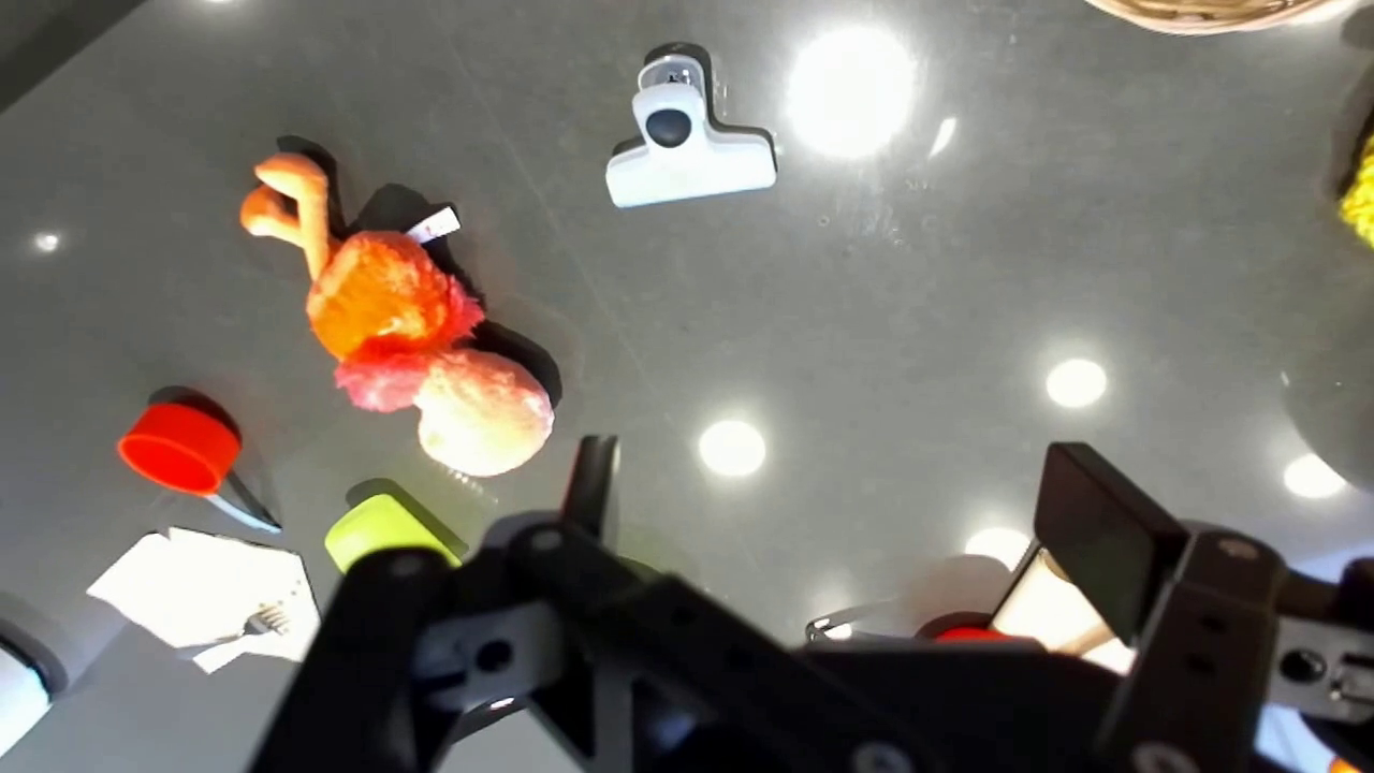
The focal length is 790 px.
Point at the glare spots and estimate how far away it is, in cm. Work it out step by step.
Location: (852, 92)
Opposite edges: (788, 81), (912, 101)
Size in the image = √((912 - 788)² + (101 - 81)²) = 126 px
Physical size ≈ 6.1 cm
Distance from the camera = focal length × physical size / size in the image = 790 × 6.1 / 126 = 38.2 cm
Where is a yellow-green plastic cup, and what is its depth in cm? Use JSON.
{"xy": [376, 528], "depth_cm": 58.9}
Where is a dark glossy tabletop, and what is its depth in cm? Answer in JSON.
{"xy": [914, 290], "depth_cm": 44.0}
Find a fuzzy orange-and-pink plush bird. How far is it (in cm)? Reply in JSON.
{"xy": [391, 312], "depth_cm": 44.1}
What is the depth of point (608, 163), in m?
0.430
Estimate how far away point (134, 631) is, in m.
0.817
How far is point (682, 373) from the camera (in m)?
0.500
